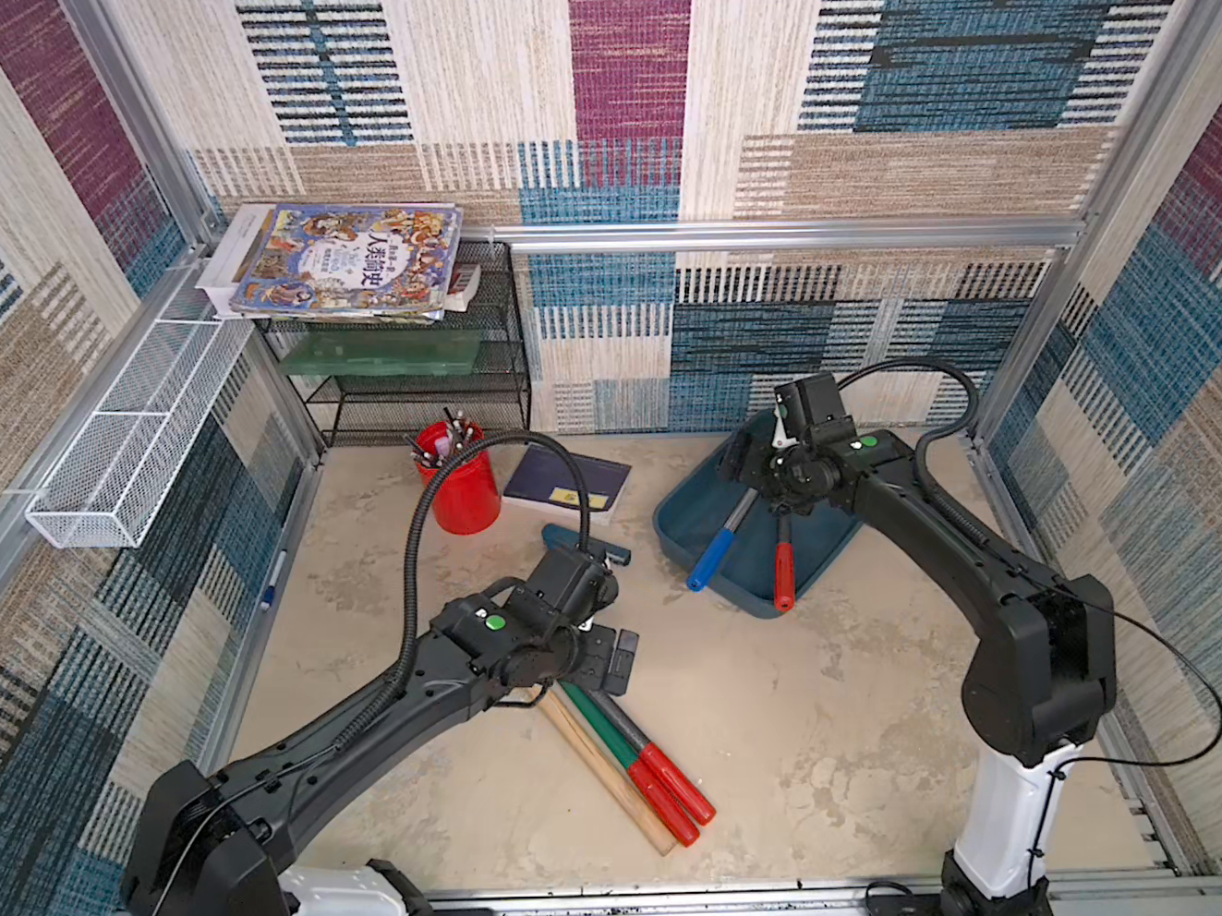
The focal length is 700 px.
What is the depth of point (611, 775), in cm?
85.1
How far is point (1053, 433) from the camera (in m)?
1.08
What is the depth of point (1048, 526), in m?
1.10
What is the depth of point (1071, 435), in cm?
104.1
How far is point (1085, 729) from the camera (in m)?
0.54
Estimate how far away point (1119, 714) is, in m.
0.95
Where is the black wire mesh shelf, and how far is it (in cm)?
(500, 381), 117.0 cm
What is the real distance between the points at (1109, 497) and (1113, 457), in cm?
5.5
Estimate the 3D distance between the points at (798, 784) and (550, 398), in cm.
72.0
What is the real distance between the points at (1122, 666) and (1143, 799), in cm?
16.6
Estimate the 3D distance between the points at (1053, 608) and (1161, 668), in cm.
49.7
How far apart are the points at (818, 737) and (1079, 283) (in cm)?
74.9
